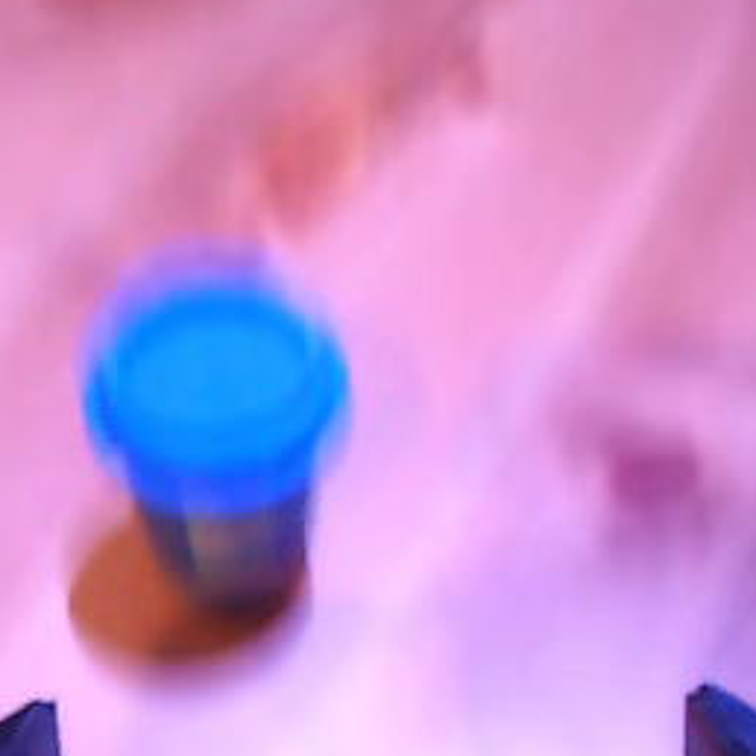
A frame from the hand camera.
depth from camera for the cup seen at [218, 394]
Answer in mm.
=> Somewhere near 173 millimeters.
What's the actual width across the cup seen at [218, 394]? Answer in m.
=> It's about 0.033 meters across.
